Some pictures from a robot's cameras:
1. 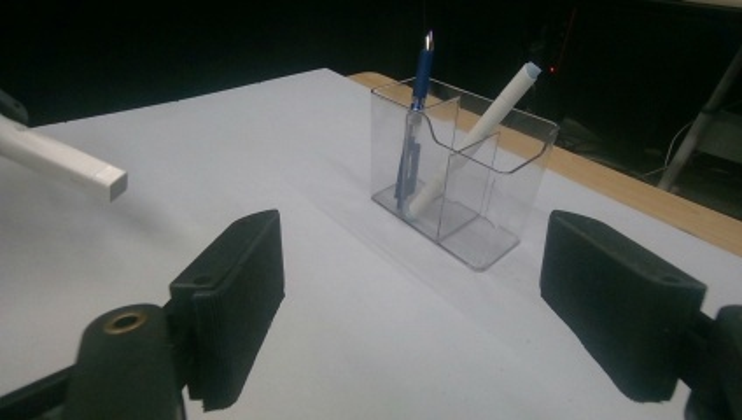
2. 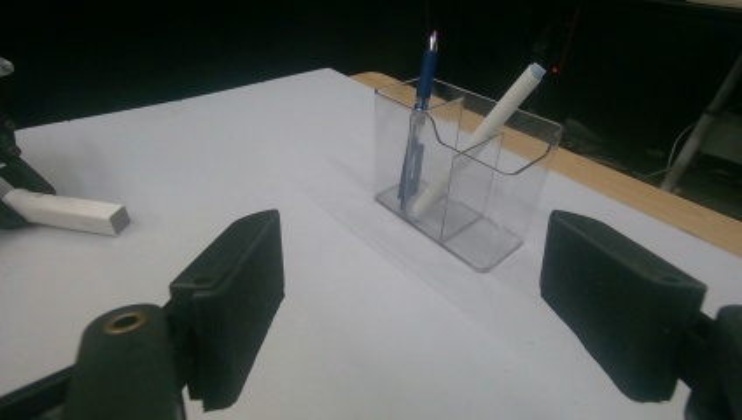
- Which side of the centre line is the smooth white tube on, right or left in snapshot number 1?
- left
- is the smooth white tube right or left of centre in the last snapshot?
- right
